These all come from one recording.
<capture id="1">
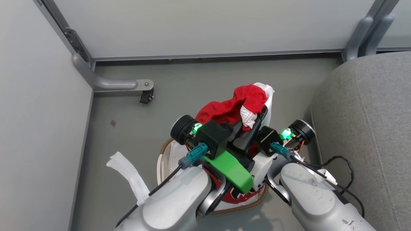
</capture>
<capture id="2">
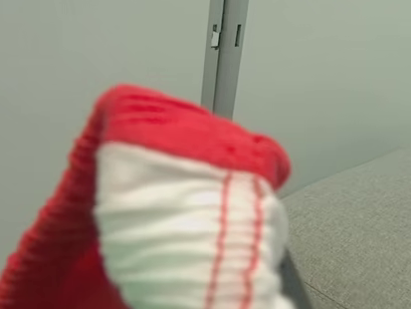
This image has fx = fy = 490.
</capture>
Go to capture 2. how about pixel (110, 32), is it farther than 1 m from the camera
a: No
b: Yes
a: No

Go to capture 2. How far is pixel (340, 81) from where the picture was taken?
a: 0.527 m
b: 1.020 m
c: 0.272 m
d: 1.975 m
b: 1.020 m

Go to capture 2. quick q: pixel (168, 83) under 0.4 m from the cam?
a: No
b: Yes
a: No

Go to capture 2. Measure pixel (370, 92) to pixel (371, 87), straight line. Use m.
0.015 m

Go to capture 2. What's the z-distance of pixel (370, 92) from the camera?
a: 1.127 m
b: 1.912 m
a: 1.127 m

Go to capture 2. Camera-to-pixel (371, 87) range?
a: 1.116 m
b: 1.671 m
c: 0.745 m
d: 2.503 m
a: 1.116 m

